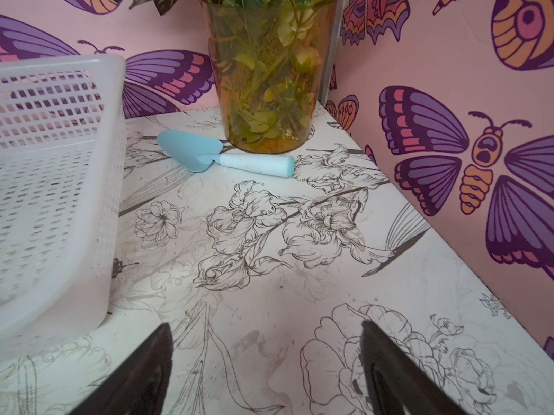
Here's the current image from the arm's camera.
1. depth from camera for point (x=530, y=223)
Reply in plain English.
Looks like 8.8in.
2. How far does point (x=29, y=238) sit from point (x=342, y=302)? Reply in plain English.
That's roughly 12.8in.
3. Which object has the greater depth, point (x=44, y=263) or point (x=130, y=383)? Reply in plain English.
Point (x=44, y=263) lies farther out.
4. Would point (x=470, y=41) be more than 3.7in from the camera in this shot? Reply YES or NO.
YES
